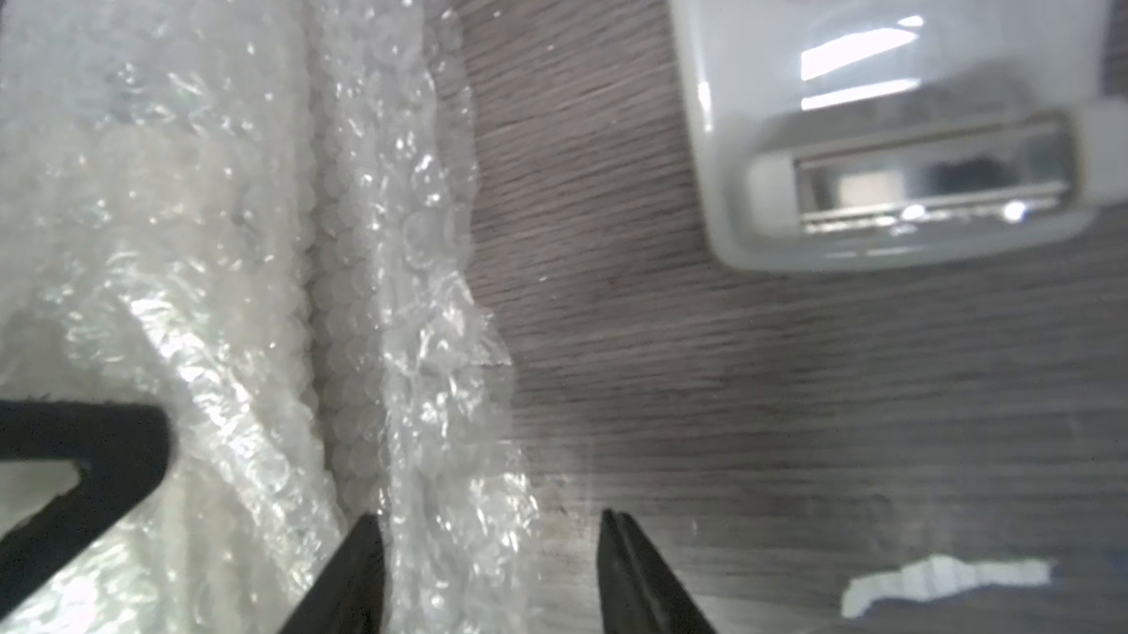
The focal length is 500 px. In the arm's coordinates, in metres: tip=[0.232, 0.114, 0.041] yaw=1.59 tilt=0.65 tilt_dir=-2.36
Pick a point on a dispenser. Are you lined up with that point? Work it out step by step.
Dispenser: at (892, 113)
Where the gripper would land if lowered straight down: (568, 469)
Error right in the picture: about 0.058 m
Error up in the picture: about 0.070 m
Picture right, in the arm's axes = (cos(yaw), sin(yaw)) = (cos(1.59), sin(1.59)) = (-0.019, 1.000)
Picture up, in the arm's axes = (-sin(yaw), cos(yaw)) = (-1.000, -0.019)
Move = error right * picture right + error up * picture up = 0.058 * (-0.019, 1.000) + 0.070 * (-1.000, -0.019) = (-0.071, 0.057) m
New position = tip + move = (0.232, 0.114) + (-0.071, 0.057) = (0.161, 0.171) m
Distance to move = sqrt((-0.071)^2 + 0.057^2) = 0.091 m
Lined up (within 0.02 m)? 0.091 >= 0.02, so no
